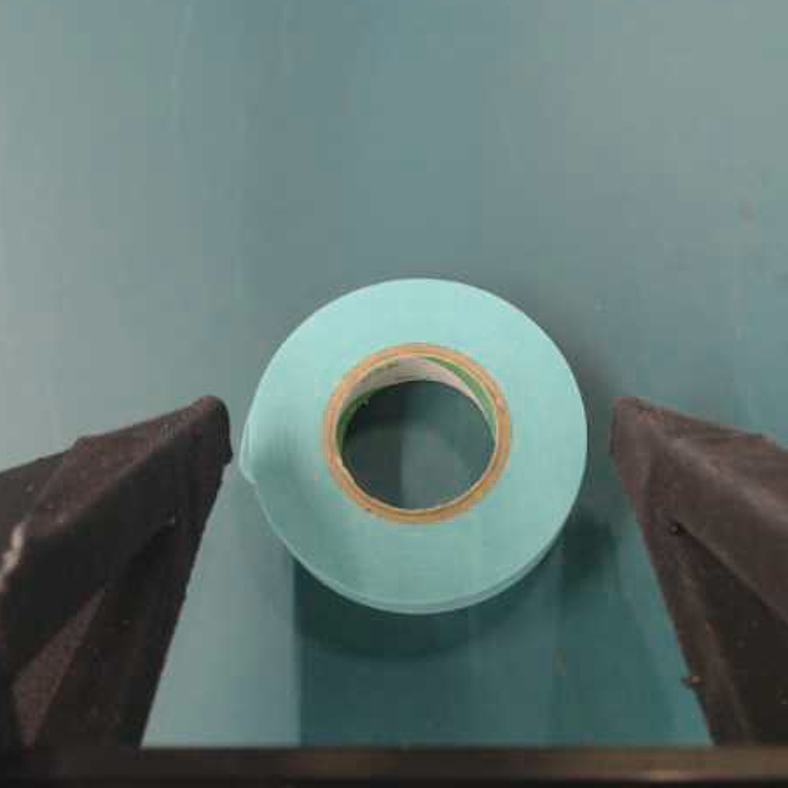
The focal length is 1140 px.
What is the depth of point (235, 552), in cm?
18.5
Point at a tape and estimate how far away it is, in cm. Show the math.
Pixel: (435, 559)
Edge pixels: (300, 325), (536, 561)
Span in the image = sqrt((536 - 300)^2 + (561 - 325)^2) = 334 px
Actual span ≈ 5.4 cm
Distance = focal length * actual span / span in the image = 1140 * 5.4 / 334 = 18.4 cm
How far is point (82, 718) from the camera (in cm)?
11.7
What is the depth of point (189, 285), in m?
0.202
